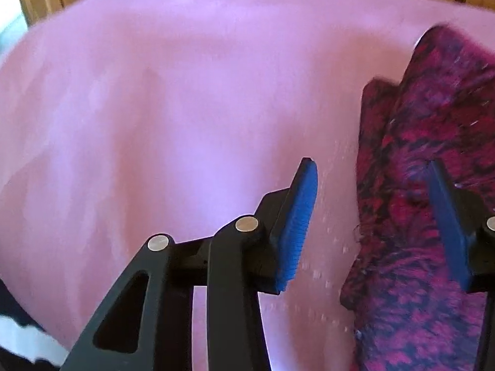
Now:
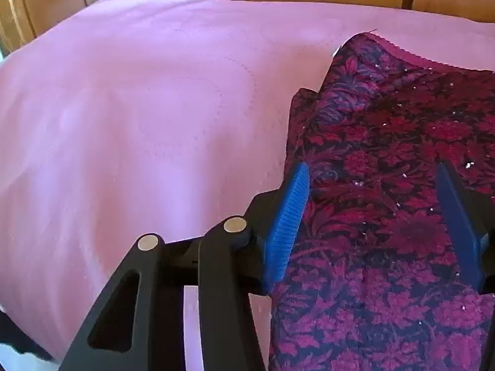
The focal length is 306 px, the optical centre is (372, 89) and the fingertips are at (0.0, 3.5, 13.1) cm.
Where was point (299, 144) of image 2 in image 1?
[389, 140]
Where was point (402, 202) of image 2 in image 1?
out of view
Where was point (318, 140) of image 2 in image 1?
[410, 137]
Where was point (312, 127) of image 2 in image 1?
[402, 122]
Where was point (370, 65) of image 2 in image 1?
[451, 59]
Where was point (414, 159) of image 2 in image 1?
out of view
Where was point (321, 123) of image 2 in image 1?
[411, 118]
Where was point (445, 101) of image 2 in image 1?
out of view
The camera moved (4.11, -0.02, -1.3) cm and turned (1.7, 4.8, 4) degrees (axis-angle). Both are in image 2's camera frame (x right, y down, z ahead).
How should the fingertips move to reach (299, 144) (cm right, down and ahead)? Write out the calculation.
Same point in image 1: (389, 140)
Lens distortion: small
Corrected for the turn = (389, 140) rotated by (-1.7, -4.8, -4) degrees = (367, 149)
Parallax in x = 367 - 299 = 68 px
Pixels from centre = 367 - 372 = -5 px
Depth = (focal length * move right - pixels from centre * move ahead) / parallax = (306 * 4.11 - (-5) * (-1.3)) / 68 = (1257.66 - 6.5) / 68 = 1251.16 / 68 = 18.4 cm
Right of the camera ≈ -4.5 cm
Down from the camera ≈ 3.5 cm
From the fingertips = (right, down, depth) - fingertips = (-4.5, 3.5, 18.4) - (0.0, 3.5, 13.1) = (-4.5, 0.0, 5.3) cm
Would closing now pinch that exact spot? no
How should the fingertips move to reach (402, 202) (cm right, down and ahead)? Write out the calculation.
Same point in image 1: out of view, so can't triangulate
Depth by eye ≈ 14.6 cm
Right of the camera ≈ 1.5 cm
Down from the camera ≈ 5.7 cm
From the fingertips = (right, down, depth) - fingertips = (1.5, 5.7, 14.6) - (0.0, 3.5, 13.1) = (1.5, 2.2, 1.5) cm
Would closing now pinch that exact spot? no
